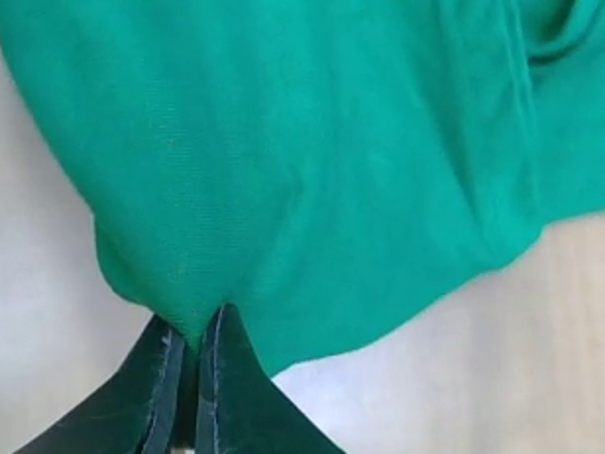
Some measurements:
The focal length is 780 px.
Q: What's the z-distance of pixel column 317, row 185 from the camera? No need to be exact.
A: About 24 cm from the camera.
Q: Need depth of pixel column 260, row 4 from the camera. No need to be exact.
A: 23 cm, roughly.
Q: At what distance from the camera does pixel column 154, row 374 appear? No need to be exact.
A: About 10 cm.
Q: please estimate depth for pixel column 558, row 2
No need to be exact.
A: 26 cm.
